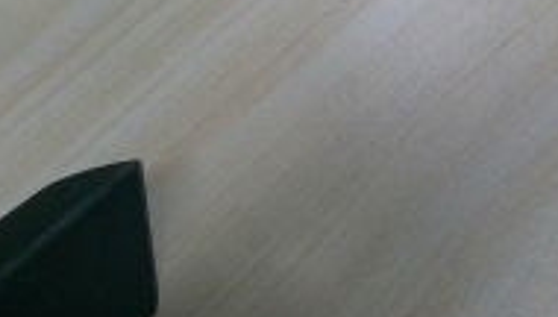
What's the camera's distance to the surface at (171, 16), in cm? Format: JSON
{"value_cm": 12.5}

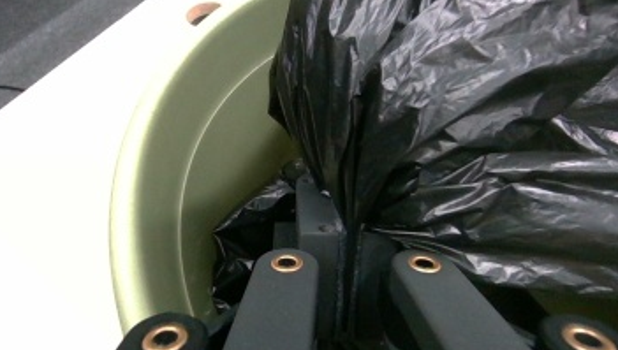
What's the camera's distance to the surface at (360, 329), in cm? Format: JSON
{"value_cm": 8.5}

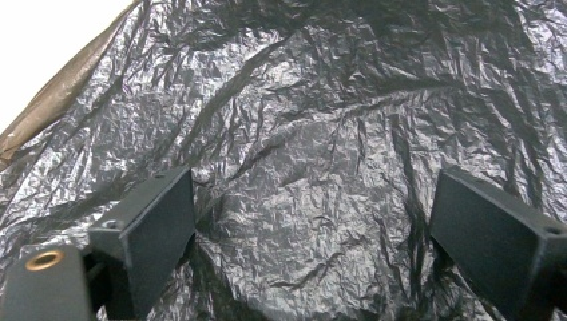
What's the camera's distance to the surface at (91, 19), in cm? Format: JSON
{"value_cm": 14.3}

